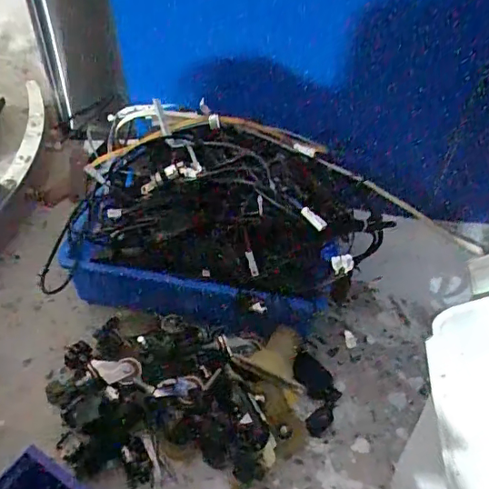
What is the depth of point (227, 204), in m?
0.491
